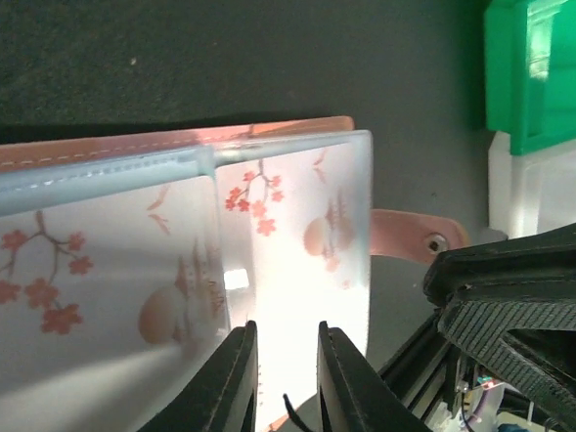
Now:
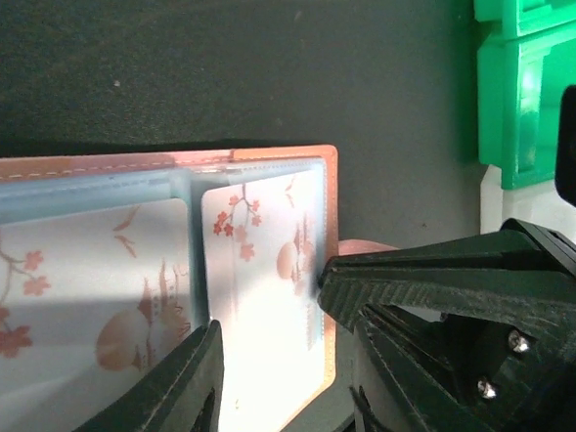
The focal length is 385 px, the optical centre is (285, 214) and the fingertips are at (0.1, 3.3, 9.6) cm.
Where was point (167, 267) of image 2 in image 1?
[199, 243]
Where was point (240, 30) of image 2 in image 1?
[249, 1]
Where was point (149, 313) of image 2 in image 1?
[185, 288]
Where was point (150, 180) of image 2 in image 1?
[178, 158]
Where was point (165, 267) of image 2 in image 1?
[198, 244]
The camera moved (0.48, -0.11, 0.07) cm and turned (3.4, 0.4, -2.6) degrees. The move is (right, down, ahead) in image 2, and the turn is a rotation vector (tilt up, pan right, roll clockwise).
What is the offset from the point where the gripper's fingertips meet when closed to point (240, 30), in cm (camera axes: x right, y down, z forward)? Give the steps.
Match in image 1: (249, 1)
Lens distortion: small
With the camera's turn undone = (249, 1) rotated by (-3.4, -0.4, 2.6) degrees = (256, 28)
Shift in x = 256 − 240 = 16 px
Pixels from centre = 256 − 285 = -29 px
Depth = (focal length × move right − pixels from centre × move ahead) / shift = (385 × 0.48 − (-29) × 0.07) / 16 = (184.8 − (-2.03)) / 16 = 186.83 / 16 = 11.7 cm
Right of the camera = (x − centre x) × depth / focal length = (240 − 285) × 11.7 / 385 = -1.4 cm
Down from the camera = (y − centre y) × depth / focal length = (30 − 214) × 11.7 / 385 = -5.6 cm
From the fingertips = (right, down, depth) − fingertips = (-1.4, -5.6, 11.7) − (0.1, 3.3, 9.6) = (-1.5, -8.9, 2.1) cm
Would closing now pinch that exact spot? no
